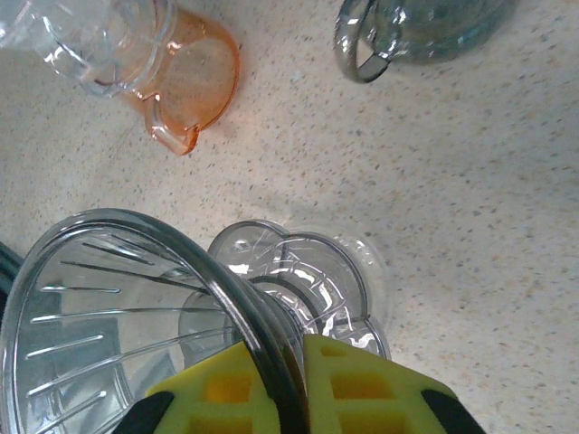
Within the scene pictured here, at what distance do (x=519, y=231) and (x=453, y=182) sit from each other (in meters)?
0.049

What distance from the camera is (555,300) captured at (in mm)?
206

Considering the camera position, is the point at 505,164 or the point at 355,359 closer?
the point at 355,359

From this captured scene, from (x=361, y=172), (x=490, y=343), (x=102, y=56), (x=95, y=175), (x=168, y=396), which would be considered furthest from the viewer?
(x=95, y=175)

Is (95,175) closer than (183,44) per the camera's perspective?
No

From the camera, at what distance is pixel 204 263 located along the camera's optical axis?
0.238 feet

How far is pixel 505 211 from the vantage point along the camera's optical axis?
0.718ft

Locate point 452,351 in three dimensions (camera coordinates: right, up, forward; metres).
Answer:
(0.105, -0.084, 0.227)

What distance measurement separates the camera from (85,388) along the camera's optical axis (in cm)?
13.7

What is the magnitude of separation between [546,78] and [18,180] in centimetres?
54.1

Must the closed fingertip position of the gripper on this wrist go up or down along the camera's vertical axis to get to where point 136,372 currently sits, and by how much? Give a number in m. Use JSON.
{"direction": "down", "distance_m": 0.030}

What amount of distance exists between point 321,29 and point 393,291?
0.207 meters

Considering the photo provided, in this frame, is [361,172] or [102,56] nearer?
[102,56]

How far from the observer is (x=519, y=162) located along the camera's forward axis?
217 millimetres

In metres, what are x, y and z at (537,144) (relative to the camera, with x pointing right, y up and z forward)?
(0.150, 0.047, 0.213)

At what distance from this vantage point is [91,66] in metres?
0.188

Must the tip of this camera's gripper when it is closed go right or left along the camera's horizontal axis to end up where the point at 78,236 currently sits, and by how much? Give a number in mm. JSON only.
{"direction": "left", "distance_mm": 60}

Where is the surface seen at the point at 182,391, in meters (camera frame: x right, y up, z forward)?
(-0.019, -0.031, 0.063)

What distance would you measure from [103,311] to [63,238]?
56 millimetres

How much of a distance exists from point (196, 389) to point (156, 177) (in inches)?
12.03

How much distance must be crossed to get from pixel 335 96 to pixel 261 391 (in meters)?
0.243

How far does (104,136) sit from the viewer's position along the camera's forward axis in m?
0.373

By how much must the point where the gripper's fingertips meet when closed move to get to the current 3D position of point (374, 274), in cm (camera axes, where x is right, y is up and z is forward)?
(5.8, -0.3, 15.7)

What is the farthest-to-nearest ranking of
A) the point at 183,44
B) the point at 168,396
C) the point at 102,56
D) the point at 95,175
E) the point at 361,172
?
the point at 95,175, the point at 183,44, the point at 361,172, the point at 102,56, the point at 168,396

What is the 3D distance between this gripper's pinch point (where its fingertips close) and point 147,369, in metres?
0.093

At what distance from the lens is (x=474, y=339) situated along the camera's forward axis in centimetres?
22.2

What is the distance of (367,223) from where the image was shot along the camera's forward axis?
25.4 cm
